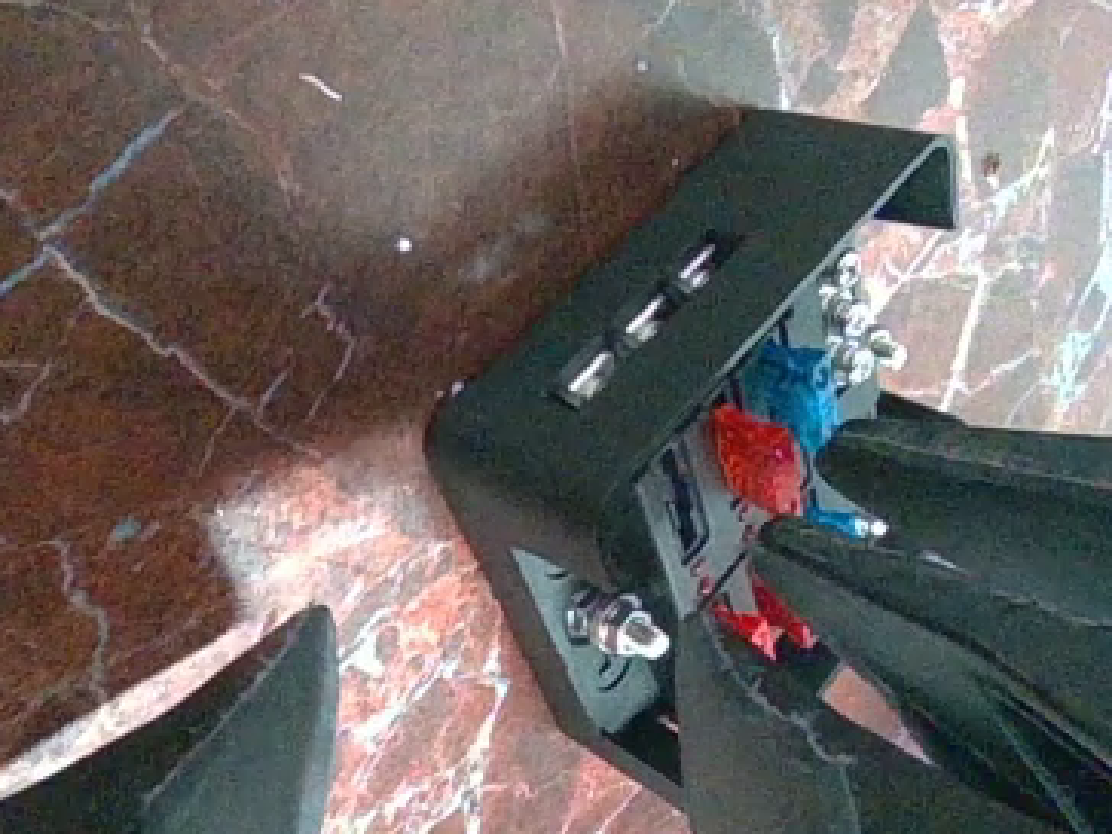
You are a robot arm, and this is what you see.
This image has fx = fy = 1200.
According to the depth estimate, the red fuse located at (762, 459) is 17.1 centimetres from the camera.
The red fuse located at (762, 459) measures 1.2 centimetres across.
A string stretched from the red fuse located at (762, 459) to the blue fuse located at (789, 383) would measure 1.2 centimetres.
